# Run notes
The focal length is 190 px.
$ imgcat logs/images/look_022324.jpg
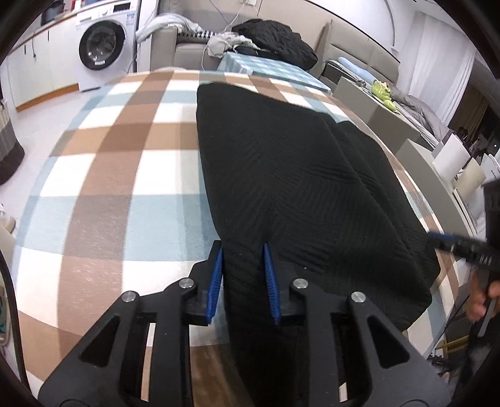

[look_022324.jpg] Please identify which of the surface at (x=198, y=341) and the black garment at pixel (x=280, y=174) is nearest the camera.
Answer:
the surface at (x=198, y=341)
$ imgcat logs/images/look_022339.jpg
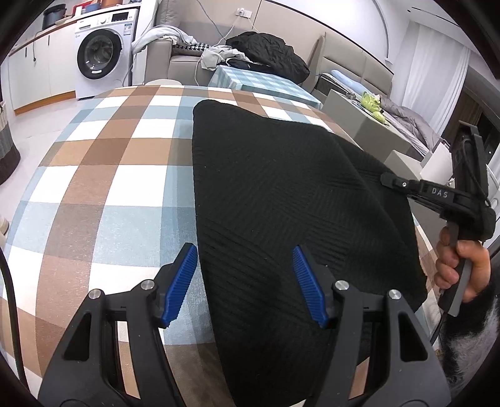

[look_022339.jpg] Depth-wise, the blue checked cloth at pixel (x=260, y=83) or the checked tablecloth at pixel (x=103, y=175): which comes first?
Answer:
the checked tablecloth
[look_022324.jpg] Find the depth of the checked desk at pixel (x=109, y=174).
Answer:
roughly 7.8 in
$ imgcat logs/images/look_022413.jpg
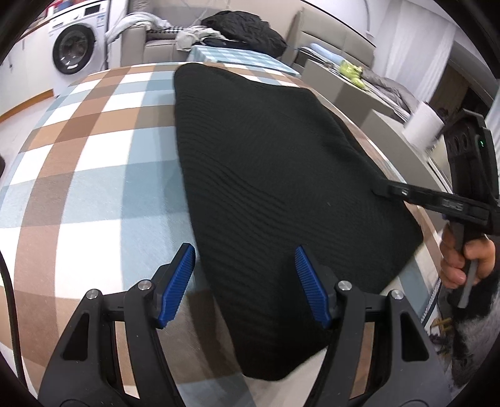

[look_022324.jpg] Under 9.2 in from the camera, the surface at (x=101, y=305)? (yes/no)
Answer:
yes
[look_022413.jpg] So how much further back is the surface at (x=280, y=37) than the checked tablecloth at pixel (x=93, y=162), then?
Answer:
roughly 55.7 in
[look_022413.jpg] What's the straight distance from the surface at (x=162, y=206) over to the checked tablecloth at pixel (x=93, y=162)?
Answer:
roughly 4.9 in
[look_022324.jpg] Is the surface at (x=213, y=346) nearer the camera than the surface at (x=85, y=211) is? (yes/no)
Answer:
yes
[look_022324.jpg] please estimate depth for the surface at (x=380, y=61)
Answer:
roughly 92.5 in
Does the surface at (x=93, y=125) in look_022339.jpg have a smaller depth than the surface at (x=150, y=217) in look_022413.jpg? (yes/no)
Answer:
no
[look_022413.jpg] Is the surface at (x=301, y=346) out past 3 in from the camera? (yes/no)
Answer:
yes
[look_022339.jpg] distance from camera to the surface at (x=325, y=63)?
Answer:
roughly 96.3 in
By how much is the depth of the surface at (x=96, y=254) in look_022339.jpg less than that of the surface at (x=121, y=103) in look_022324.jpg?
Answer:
6.1 in
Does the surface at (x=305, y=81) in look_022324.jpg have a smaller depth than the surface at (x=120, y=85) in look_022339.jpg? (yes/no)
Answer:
yes
